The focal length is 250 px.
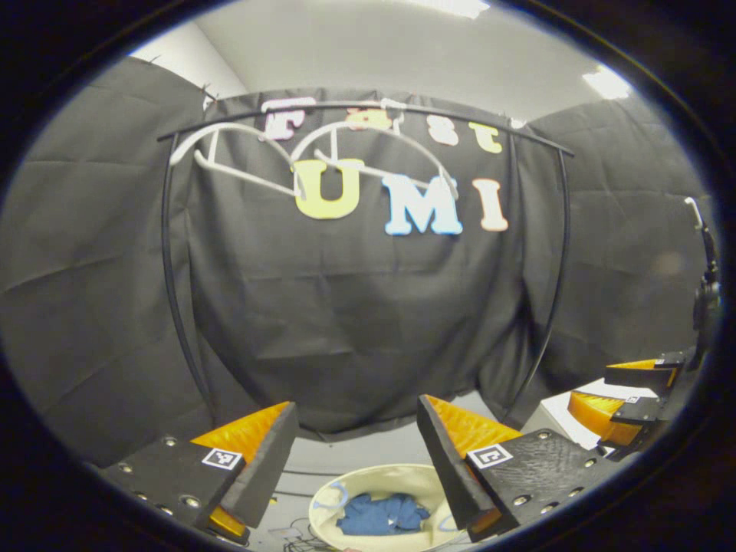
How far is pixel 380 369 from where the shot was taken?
2.933 feet

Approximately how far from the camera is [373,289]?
2.808 ft

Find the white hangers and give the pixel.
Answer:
(264,156)

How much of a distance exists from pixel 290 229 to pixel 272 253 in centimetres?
10.8

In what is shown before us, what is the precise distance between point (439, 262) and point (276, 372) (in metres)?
0.782

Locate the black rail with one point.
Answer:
(363, 106)

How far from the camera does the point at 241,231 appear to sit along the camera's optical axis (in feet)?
2.349

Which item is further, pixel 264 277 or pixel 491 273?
pixel 491 273

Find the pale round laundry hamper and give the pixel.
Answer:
(333,500)

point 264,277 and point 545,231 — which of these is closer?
point 264,277

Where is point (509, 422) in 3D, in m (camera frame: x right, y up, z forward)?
(0.818, -0.929, 0.972)

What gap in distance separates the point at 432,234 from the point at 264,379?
896mm

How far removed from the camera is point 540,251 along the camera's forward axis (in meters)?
0.978

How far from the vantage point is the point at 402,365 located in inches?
35.83

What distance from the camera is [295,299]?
810mm

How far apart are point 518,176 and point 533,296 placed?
66.6 centimetres

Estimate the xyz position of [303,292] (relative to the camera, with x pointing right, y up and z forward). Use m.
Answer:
(-0.220, -0.064, 0.812)

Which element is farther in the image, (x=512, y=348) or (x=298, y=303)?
(x=512, y=348)

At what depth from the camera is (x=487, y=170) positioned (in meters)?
0.902

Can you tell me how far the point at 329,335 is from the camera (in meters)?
0.850
